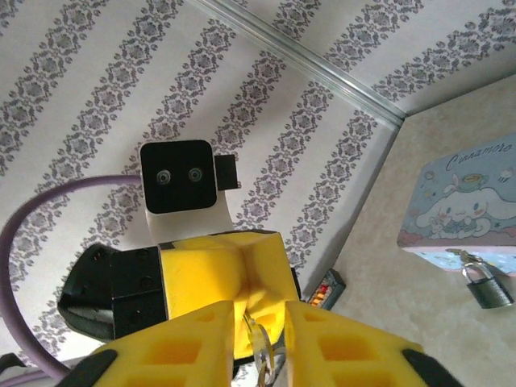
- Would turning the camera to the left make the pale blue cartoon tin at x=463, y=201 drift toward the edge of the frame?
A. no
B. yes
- B.
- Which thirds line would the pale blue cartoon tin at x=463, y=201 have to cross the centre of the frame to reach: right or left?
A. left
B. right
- A.
